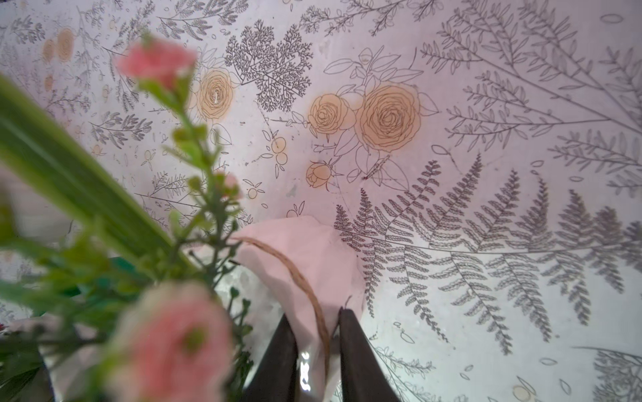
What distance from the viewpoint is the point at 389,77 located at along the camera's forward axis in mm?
144

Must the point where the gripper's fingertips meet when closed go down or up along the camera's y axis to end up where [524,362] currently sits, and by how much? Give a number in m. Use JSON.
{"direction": "down", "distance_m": 0.031}

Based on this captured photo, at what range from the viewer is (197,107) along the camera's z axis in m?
0.203

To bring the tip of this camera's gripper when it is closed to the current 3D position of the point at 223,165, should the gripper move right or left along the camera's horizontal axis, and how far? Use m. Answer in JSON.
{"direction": "left", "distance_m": 0.080}

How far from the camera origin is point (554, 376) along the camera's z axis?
115mm

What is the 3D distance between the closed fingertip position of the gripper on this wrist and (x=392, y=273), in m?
0.068

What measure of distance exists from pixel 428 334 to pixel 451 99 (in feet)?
0.430

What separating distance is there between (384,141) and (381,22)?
0.072 metres

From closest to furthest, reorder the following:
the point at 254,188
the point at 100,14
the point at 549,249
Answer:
the point at 549,249 → the point at 254,188 → the point at 100,14

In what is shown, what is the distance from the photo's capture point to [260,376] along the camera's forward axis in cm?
6.3

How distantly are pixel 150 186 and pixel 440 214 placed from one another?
0.259 meters

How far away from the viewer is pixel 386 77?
0.145 metres

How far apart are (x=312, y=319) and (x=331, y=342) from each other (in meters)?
0.010

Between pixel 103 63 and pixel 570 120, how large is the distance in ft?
1.344

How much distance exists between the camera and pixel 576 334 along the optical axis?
11.2cm

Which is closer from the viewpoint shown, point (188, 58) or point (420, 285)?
point (420, 285)

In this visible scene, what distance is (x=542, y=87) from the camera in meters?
0.117

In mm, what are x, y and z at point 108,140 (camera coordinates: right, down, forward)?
(-234, -59, 252)

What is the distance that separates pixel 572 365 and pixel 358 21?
21.7 cm

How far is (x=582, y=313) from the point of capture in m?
0.111

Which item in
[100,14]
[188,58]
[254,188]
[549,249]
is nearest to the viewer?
[549,249]

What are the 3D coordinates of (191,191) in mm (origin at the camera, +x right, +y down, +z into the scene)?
(-114, -5, 204)

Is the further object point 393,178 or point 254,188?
point 254,188

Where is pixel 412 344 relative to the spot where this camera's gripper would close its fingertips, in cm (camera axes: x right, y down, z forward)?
(5.9, 3.4, 4.4)

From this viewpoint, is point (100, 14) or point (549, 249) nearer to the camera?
point (549, 249)

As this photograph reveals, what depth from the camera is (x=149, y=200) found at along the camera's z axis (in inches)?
8.96

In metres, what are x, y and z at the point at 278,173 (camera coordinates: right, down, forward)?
(-0.030, -0.017, 0.173)
